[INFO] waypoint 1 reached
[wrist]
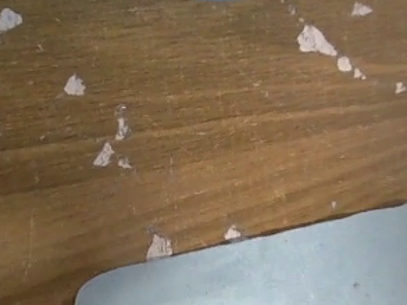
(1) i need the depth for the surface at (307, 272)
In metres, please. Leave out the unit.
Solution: 0.149
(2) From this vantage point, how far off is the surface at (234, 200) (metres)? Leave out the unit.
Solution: 0.135
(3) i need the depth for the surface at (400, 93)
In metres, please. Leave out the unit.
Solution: 0.168
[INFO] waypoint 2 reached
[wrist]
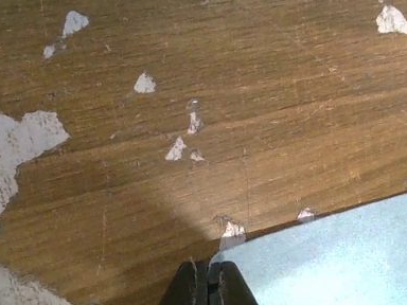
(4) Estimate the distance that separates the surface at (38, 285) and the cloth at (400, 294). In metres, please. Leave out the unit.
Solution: 0.099
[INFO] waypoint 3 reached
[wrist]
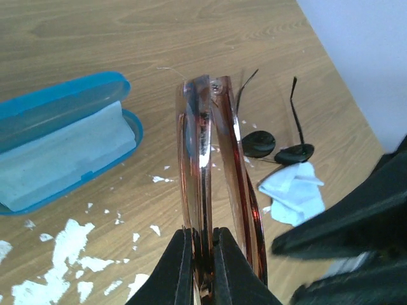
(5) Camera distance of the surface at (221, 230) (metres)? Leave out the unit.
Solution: 0.088
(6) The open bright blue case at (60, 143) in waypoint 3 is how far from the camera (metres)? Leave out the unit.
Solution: 0.252
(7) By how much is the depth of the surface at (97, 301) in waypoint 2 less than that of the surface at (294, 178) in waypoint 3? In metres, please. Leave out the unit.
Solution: 0.312
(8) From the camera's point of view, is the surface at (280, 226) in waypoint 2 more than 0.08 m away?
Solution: Yes
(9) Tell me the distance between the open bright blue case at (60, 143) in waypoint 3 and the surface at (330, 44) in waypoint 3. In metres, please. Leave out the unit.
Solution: 0.655
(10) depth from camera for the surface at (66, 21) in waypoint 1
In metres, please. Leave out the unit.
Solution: 0.112
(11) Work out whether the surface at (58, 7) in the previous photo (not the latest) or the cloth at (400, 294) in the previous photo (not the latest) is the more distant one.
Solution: cloth at (400, 294) in the previous photo (not the latest)
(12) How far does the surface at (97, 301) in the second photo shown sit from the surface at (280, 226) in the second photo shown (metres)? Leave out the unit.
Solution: 0.046
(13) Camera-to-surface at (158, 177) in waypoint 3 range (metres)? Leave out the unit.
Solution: 0.303
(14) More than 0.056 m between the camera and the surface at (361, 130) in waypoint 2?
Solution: Yes
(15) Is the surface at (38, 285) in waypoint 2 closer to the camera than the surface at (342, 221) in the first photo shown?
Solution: Yes
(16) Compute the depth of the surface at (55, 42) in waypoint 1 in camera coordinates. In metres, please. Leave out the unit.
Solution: 0.111
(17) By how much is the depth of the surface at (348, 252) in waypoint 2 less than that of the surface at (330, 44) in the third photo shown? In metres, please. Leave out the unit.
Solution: 0.511
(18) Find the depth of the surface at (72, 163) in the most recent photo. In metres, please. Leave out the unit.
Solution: 0.259
